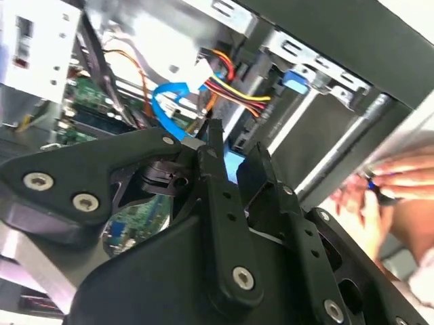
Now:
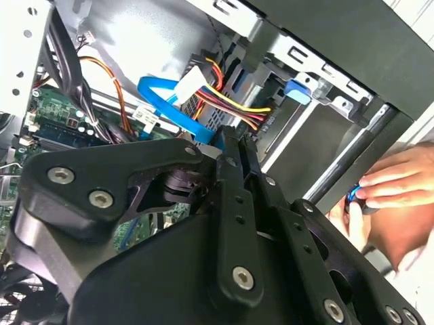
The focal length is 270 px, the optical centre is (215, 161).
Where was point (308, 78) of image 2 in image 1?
[305, 69]
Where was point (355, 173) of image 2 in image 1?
[353, 160]
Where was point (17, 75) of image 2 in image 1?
[54, 68]
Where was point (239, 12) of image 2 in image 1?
[234, 12]
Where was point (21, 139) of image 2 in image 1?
[60, 123]
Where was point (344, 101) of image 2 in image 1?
[342, 91]
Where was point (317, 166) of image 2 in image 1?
[319, 153]
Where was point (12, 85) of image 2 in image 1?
[50, 77]
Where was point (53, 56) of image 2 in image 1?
[85, 50]
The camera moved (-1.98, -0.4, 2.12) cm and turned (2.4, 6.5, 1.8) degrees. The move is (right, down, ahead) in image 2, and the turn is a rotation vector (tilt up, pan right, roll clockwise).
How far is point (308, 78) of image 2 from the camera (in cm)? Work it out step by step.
Same point in image 1: (305, 69)
Lens distortion: small
Corrected for the turn = (305, 69) rotated by (-2.4, -6.5, -1.8) degrees = (269, 82)
Disparity in x = 269 - 308 = -39 px
Pixels from centre = 269 - 215 = 54 px
Depth = (focal length × move right - pixels from centre × move ahead) / disparity = (270 × (-1.98) - 54 × 2.12) / (-39) = (-534.6 - 114.48) / (-39) = -649.08 / (-39) = 16.6 cm
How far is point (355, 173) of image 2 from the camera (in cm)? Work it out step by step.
Same point in image 1: (353, 160)
Lens distortion: small
Corrected for the turn = (353, 160) rotated by (-2.4, -6.5, -1.8) degrees = (316, 167)
Disparity in x = 316 - 355 = -39 px
Pixels from centre = 316 - 215 = 101 px
Depth = (focal length × move right - pixels from centre × move ahead) / disparity = (270 × (-1.98) - 101 × 2.12) / (-39) = (-534.6 - 214.12) / (-39) = -748.72 / (-39) = 19.2 cm
